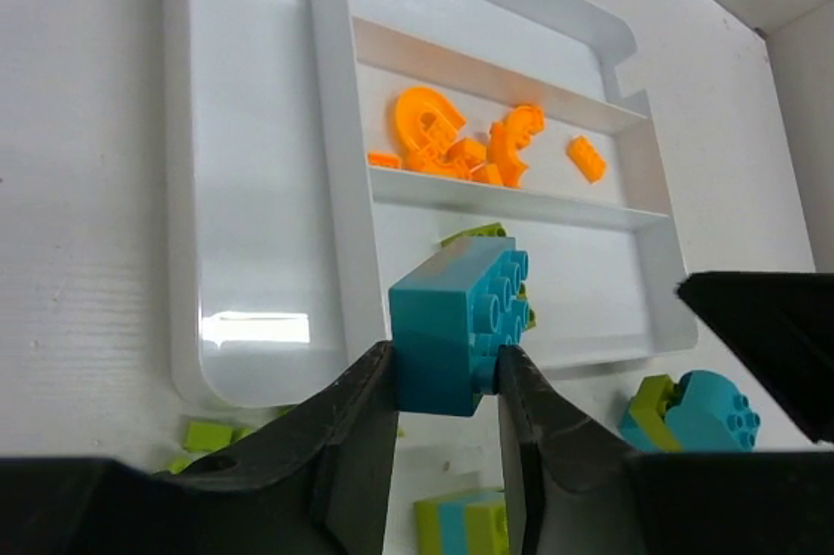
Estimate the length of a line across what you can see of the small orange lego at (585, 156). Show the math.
Physical size ≈ 3.4 cm
Endpoints: (572, 140), (601, 176)
Size in the image = √((601 − 572)² + (176 − 140)²) = 46 px
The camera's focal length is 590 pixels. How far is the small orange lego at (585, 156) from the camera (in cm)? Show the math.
Depth = focal length × physical size / size in the image = 590 × 3.4 / 46 = 43.6 cm
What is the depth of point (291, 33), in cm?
29.7
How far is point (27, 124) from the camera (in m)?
0.217
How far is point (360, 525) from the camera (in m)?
0.109
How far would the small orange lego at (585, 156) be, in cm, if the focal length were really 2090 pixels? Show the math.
Depth = focal length × physical size / size in the image = 2090 × 3.4 / 46 = 154.5 cm
